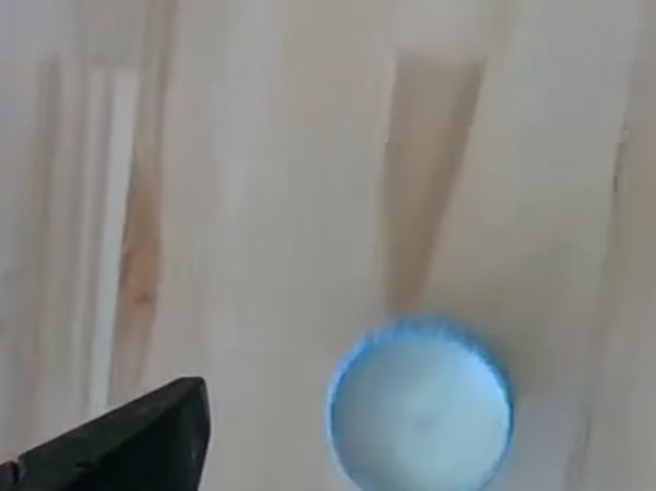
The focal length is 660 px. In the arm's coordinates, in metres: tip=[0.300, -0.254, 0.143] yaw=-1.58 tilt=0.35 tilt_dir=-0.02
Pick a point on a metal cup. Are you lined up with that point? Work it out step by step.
Metal cup: pixel (418, 410)
Where the gripper would land: (420, 363)
Gap right in the image ≈ -0.001 m
Gap up in the image ≈ -0.016 m
Image right, in the arm's axes = (cos(yaw), sin(yaw)) = (cos(-1.58), sin(-1.58)) = (-0.009, -1.000)
Image up, in the arm's axes = (-sin(yaw), cos(yaw)) = (1.000, -0.009)
Move = gap right × image right + gap up × image up = -0.001 × (-0.009, -1.000) + (-0.016) × (1.000, -0.009) = (-0.016, 0.001) m
Goal = tip + move = (0.300, -0.254) + (-0.016, 0.001) = (0.284, -0.253) m
Length of the move = √((-0.016)² + 0.001²) = 0.016 m
Lined up (within 0.02 m)? 0.016 < 0.02, so yes
